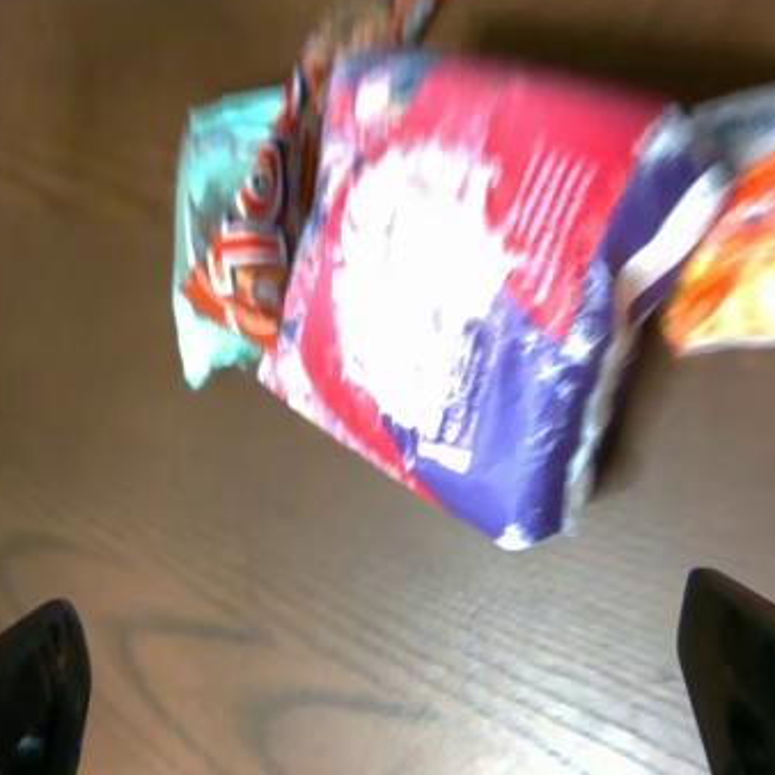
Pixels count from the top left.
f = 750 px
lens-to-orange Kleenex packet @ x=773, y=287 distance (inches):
7.9
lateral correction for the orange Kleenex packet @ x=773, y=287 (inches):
4.4 right
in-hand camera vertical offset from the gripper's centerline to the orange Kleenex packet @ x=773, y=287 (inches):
0.4 up
